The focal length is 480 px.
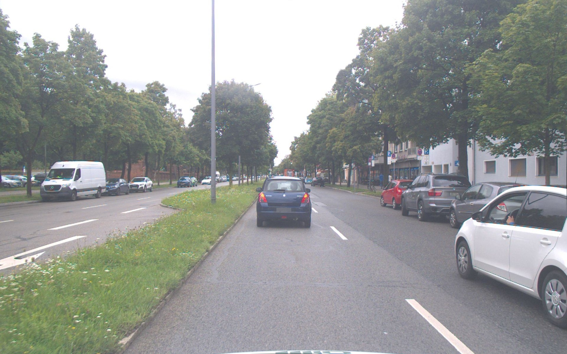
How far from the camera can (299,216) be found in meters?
13.7

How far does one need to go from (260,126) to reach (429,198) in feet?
74.5

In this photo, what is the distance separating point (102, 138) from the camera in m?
45.5

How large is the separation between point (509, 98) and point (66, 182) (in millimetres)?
26817

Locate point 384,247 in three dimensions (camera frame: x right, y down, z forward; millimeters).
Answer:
(2105, 1539, 10464)

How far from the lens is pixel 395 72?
71.6ft

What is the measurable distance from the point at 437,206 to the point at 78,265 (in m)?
13.8

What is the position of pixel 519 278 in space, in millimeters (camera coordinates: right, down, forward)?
(2853, 1224, 5897)

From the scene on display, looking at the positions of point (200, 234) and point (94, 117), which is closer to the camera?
point (200, 234)

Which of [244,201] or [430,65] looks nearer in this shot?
[244,201]

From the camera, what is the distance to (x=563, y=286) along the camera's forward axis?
198 inches

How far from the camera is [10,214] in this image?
20.0 metres

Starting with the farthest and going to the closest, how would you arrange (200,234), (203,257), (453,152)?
(453,152)
(200,234)
(203,257)

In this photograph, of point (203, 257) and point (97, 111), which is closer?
point (203, 257)

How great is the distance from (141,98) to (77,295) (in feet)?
173

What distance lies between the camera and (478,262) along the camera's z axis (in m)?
7.04

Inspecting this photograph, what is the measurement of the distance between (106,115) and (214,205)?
3386 cm

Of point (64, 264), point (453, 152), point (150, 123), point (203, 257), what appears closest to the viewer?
point (64, 264)

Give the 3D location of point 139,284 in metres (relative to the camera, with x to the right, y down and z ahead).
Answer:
(-1.68, 1.20, 5.41)

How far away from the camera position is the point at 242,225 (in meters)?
14.8

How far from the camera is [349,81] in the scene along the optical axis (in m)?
35.8

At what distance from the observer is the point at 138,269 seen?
6.17 m

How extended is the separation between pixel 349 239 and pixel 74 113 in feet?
87.1
